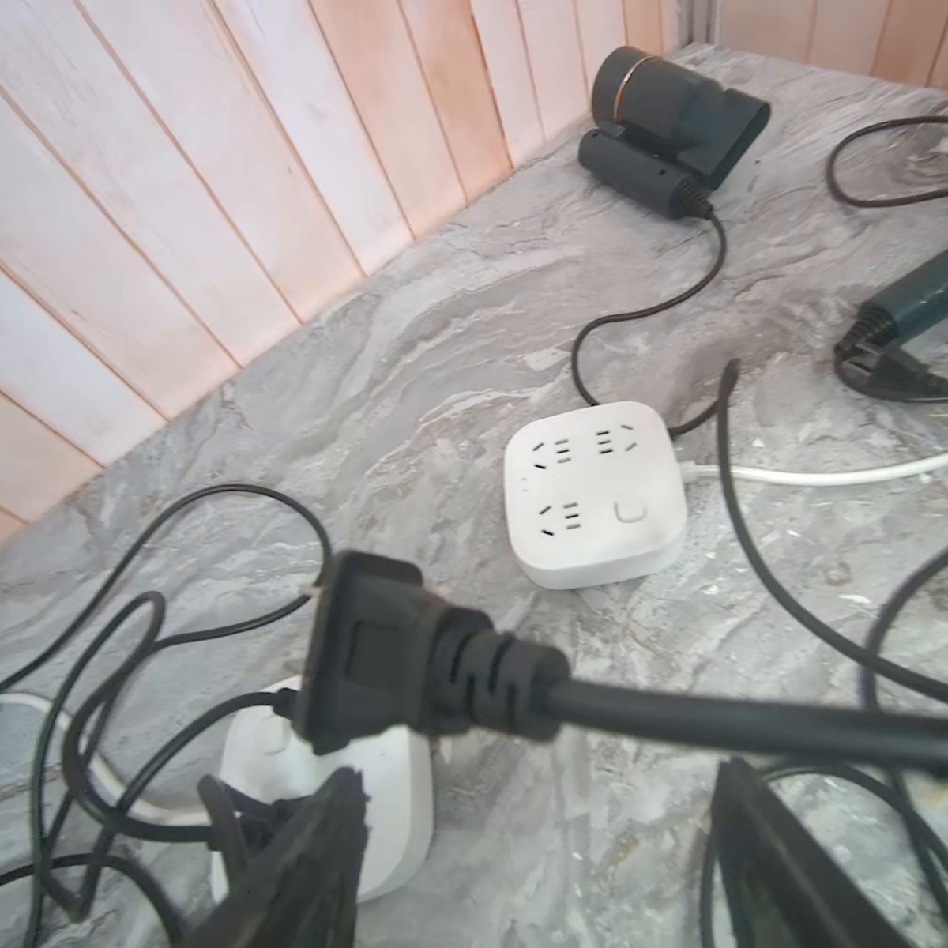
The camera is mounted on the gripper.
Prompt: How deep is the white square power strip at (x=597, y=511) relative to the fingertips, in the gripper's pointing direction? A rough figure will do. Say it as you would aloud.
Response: Seven inches

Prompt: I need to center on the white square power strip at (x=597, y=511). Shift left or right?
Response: Right

